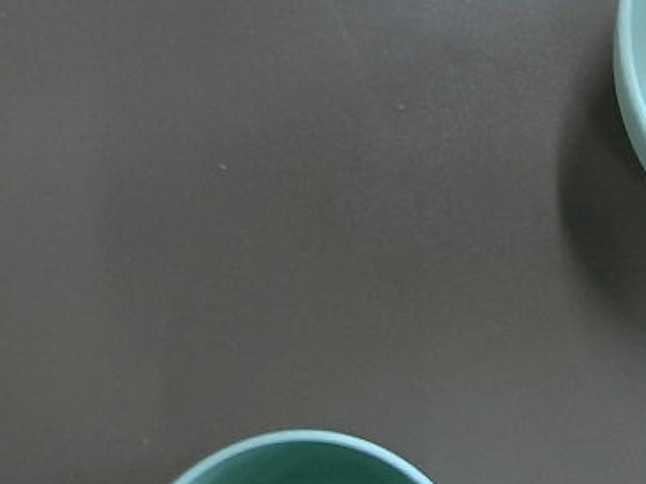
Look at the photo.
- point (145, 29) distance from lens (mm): 261
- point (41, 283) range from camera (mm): 254
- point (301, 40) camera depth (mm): 258
